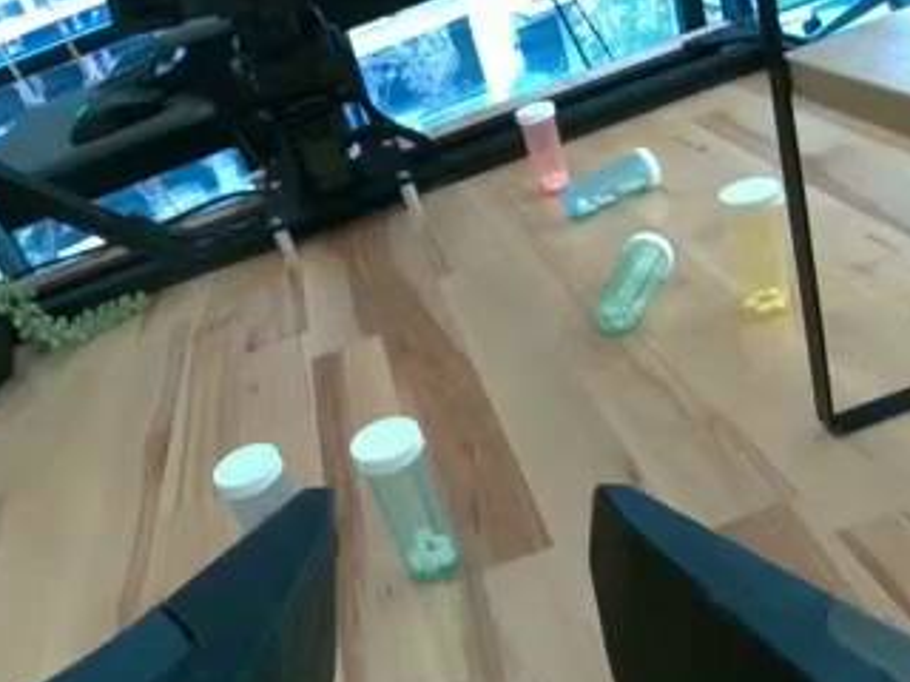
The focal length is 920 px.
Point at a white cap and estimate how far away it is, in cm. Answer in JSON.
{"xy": [388, 444], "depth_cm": 33.2}
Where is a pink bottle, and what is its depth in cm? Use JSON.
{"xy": [533, 117], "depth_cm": 65.3}
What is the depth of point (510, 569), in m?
0.346
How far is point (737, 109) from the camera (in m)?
0.679
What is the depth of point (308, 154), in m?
0.723
